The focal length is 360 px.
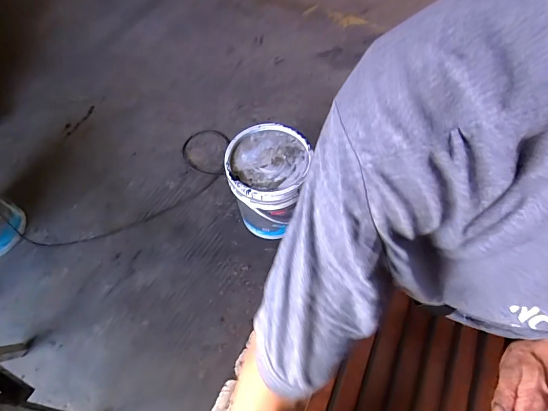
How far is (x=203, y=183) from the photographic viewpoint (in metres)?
1.648

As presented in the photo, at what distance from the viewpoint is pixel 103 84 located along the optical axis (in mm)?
2008

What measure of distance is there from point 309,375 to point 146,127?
5.951ft

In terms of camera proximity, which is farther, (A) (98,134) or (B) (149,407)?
(A) (98,134)

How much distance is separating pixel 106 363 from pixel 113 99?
1390 mm

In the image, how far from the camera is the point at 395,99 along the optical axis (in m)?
0.175

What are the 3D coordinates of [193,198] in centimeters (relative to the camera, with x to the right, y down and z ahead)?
(-36.8, -3.2, 161.7)

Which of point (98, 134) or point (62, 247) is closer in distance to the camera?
point (62, 247)

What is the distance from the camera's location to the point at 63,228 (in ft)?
5.084

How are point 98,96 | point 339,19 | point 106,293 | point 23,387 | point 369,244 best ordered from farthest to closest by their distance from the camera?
point 339,19
point 98,96
point 106,293
point 23,387
point 369,244

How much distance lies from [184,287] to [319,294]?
1243mm

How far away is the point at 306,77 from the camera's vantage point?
6.372 ft

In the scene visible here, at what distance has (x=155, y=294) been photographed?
139.3 cm

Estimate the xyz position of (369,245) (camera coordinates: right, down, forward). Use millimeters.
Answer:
(55, 23, 209)

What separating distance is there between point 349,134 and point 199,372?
4.243 ft

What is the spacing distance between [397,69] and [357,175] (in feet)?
0.180

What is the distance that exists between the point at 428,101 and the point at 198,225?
1.443 m

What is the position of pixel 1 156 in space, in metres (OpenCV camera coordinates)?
(-1.322, -0.238, 1.685)

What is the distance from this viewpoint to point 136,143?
179.4 centimetres

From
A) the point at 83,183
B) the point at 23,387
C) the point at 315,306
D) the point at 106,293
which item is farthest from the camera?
the point at 83,183

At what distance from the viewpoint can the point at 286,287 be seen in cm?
26.3

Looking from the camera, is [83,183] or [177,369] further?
[83,183]

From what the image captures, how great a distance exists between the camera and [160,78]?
2052 mm
